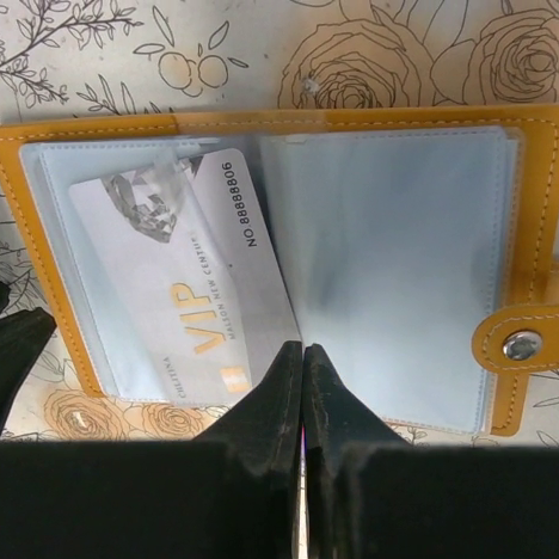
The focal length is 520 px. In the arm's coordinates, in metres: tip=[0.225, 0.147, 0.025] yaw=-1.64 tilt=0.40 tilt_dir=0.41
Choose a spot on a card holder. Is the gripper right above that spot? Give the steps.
Card holder: at (468, 283)
Spot straight below the gripper: (311, 336)
Error right in the picture ≈ 0.043 m
Error up in the picture ≈ 0.024 m
Picture right, in the arm's axes = (cos(yaw), sin(yaw)) = (cos(-1.64), sin(-1.64)) = (-0.069, -0.998)
Picture up, in the arm's axes = (-sin(yaw), cos(yaw)) = (0.998, -0.069)
Move = error right × picture right + error up × picture up = 0.043 × (-0.069, -0.998) + 0.024 × (0.998, -0.069) = (0.021, -0.045) m
Goal = tip + move = (0.225, 0.147) + (0.021, -0.045) = (0.246, 0.102) m
Length of the move = √(0.021² + (-0.045)²) = 0.050 m
Lined up (within 0.02 m)? 0.050 ≥ 0.02, so no
